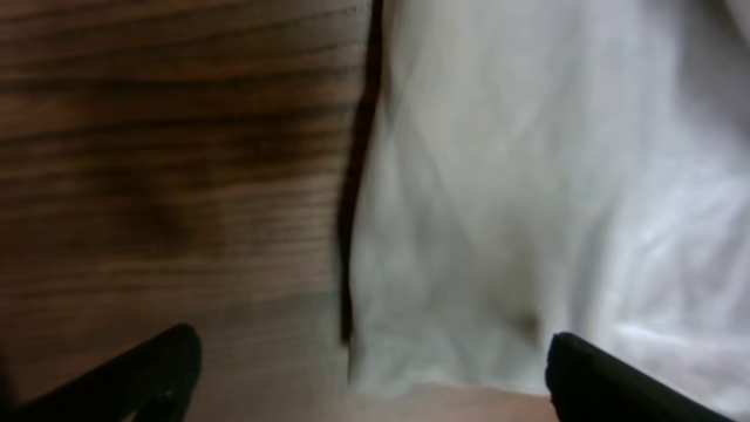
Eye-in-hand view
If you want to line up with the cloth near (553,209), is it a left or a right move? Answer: right
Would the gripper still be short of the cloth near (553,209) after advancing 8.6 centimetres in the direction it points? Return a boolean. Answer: false
